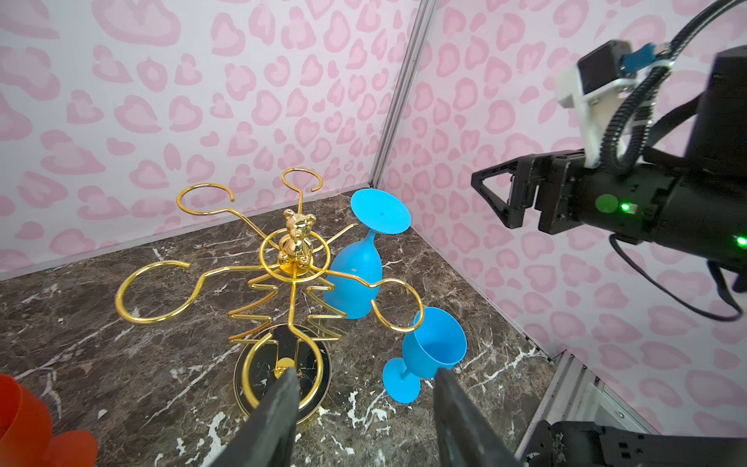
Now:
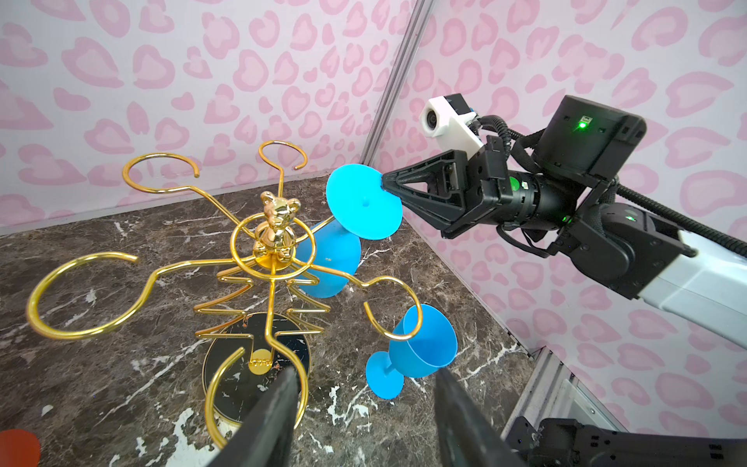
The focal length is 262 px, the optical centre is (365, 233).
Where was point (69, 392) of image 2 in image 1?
[120, 398]
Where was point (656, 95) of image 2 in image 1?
hidden
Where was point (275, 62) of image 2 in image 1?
[287, 98]
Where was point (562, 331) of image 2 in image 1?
[582, 333]
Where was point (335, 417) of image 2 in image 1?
[355, 420]
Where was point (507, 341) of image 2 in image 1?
[524, 346]
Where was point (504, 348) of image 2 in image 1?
[522, 352]
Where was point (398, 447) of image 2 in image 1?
[418, 450]
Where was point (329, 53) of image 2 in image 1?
[335, 86]
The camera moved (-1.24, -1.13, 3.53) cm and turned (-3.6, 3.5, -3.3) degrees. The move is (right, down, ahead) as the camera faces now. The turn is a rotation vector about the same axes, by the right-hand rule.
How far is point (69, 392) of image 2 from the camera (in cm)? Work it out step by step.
Same point in image 1: (120, 398)
Lens distortion: small, but non-square pixels can throw off triangulation
Estimated depth ≈ 32.7 cm
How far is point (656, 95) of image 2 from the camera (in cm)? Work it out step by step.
Same point in image 1: hidden, so can't triangulate
Estimated depth ≈ 43.2 cm
